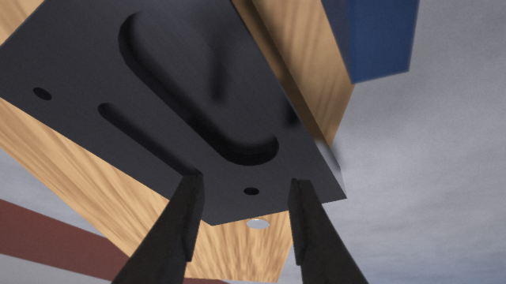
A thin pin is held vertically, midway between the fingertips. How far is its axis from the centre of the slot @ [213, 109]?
3 centimeters

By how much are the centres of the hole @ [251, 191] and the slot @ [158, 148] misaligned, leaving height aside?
6 centimeters

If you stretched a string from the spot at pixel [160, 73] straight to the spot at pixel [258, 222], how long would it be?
17 centimeters

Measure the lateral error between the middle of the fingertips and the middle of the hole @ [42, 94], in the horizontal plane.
8 centimeters

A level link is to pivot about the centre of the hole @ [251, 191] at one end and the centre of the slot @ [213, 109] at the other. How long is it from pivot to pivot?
6 centimeters

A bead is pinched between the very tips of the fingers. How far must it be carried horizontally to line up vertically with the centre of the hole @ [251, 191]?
4 centimeters

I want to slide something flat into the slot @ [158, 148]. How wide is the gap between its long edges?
1 centimeter

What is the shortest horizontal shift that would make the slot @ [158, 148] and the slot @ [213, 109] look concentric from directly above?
4 centimeters

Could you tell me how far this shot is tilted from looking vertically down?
49 degrees

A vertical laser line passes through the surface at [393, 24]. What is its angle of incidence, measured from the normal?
0 degrees

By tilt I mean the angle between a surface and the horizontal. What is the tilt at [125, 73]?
0 degrees

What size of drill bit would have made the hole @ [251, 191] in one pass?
1 centimeter

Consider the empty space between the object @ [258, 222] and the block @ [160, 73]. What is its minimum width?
4 centimeters

